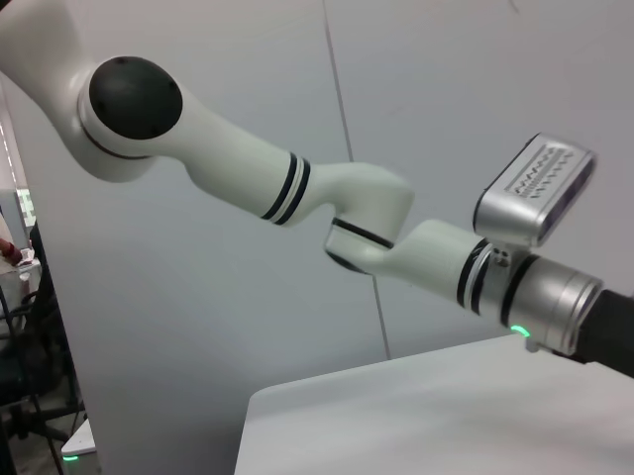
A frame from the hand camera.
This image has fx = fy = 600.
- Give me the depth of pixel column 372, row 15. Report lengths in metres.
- 0.774 metres
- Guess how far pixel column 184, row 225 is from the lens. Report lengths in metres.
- 0.790 metres
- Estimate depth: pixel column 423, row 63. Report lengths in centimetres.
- 78.7 centimetres
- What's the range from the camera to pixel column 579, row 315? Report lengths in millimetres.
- 429 millimetres
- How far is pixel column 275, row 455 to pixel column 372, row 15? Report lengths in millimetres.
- 545 millimetres
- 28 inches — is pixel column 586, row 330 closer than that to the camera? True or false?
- true
